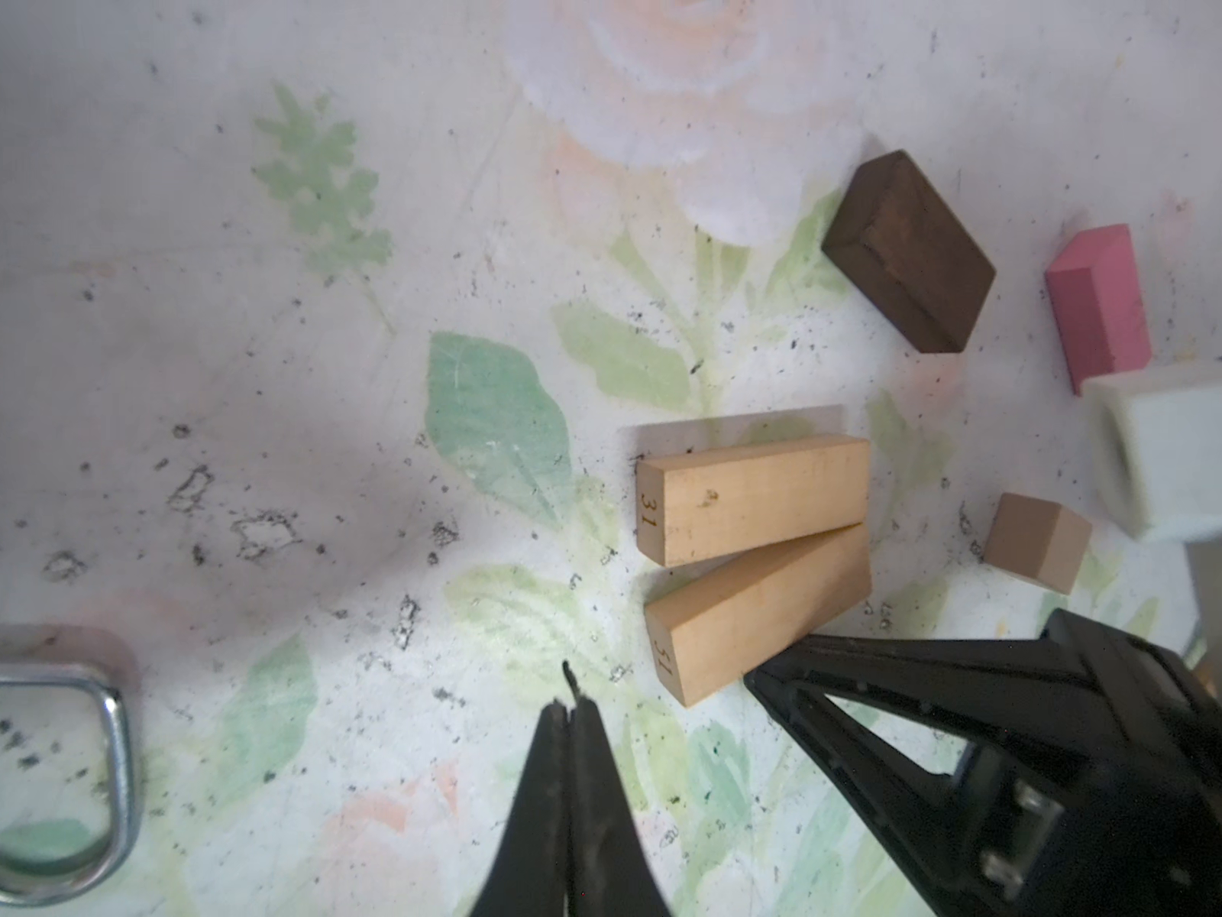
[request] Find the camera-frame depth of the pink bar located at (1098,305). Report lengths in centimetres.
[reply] 19.9 centimetres from the camera.
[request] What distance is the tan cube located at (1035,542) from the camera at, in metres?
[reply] It's 0.201 metres away.
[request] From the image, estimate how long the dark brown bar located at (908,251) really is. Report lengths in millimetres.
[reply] Probably 62 millimetres.
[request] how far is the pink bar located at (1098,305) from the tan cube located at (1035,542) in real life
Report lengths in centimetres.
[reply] Estimated: 8.9 centimetres.
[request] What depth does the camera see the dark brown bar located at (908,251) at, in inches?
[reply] That's 6.0 inches.
